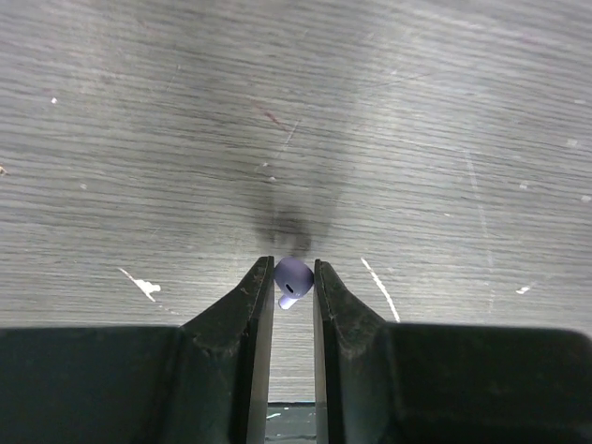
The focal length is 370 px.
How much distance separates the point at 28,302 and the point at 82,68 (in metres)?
0.109

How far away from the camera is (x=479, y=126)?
0.133m

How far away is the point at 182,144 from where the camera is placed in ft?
0.407

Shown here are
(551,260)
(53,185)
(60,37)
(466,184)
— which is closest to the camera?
(60,37)

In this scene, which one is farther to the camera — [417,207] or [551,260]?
[551,260]

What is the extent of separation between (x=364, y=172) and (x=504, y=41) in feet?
0.199

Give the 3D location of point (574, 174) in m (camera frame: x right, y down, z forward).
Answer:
(0.116, -0.020, 0.151)

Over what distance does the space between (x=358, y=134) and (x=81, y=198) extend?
0.102 m

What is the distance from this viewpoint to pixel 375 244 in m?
0.161

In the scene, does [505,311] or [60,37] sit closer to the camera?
[60,37]

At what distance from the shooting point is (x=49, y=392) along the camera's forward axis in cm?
3.1

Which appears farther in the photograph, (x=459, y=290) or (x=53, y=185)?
(x=459, y=290)

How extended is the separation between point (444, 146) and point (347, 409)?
0.357ft

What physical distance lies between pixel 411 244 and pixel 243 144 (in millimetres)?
87

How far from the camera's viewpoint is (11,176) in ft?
0.405

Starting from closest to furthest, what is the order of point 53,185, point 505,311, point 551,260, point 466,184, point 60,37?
point 60,37
point 53,185
point 466,184
point 551,260
point 505,311

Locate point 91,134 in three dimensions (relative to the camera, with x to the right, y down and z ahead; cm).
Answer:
(-6.6, -2.8, 11.8)

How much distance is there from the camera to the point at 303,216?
14.8cm

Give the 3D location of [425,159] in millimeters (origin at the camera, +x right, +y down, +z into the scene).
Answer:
(49, -24, 139)

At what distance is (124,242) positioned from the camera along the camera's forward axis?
14.5cm

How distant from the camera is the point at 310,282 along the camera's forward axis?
145mm

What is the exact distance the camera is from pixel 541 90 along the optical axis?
0.418ft

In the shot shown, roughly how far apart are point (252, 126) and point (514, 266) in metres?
0.147
